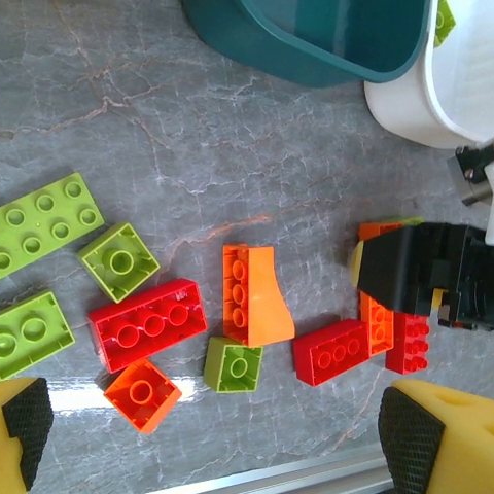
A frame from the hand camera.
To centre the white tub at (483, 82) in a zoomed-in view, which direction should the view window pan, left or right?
right
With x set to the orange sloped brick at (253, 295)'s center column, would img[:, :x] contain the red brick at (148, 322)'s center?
yes
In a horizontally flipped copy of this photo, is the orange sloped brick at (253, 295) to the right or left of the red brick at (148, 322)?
left
